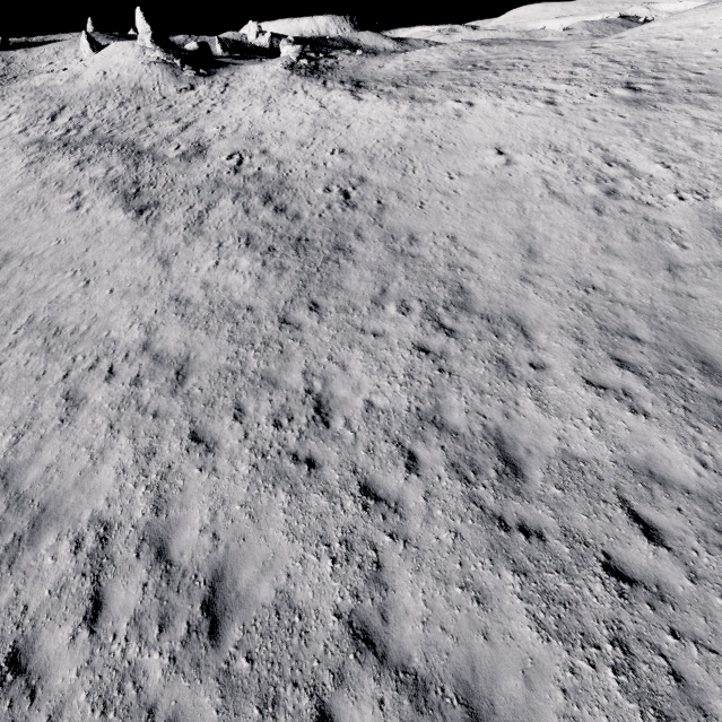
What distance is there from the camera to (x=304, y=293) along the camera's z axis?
11.5m

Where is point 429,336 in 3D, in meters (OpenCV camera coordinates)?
(1.87, -0.68, 9.82)

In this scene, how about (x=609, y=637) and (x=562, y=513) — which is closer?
(x=609, y=637)

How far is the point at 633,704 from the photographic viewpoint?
4601 millimetres

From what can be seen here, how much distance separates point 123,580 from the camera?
609 centimetres

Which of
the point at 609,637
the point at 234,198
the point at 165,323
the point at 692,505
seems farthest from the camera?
the point at 234,198

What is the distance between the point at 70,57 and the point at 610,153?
65500mm

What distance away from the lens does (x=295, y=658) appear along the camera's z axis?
517 cm

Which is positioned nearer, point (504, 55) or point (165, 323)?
point (165, 323)

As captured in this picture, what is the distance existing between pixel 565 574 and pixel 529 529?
78cm

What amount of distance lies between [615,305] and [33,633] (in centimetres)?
1444

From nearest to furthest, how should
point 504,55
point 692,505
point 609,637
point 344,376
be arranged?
point 609,637 < point 692,505 < point 344,376 < point 504,55

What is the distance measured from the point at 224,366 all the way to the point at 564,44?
43064 millimetres

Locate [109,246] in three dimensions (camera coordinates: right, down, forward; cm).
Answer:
(-1011, -458, 1449)

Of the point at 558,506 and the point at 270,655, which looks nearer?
the point at 270,655

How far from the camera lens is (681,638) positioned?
5.03 meters

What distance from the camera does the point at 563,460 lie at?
7140 millimetres

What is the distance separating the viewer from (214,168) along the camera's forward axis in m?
19.1

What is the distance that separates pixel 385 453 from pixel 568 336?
5949 mm

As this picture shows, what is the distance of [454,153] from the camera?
18.3m

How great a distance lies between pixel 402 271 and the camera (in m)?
12.0

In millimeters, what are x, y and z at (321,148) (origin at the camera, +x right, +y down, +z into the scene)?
(-2185, -11723, 19968)

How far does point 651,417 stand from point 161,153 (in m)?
26.5
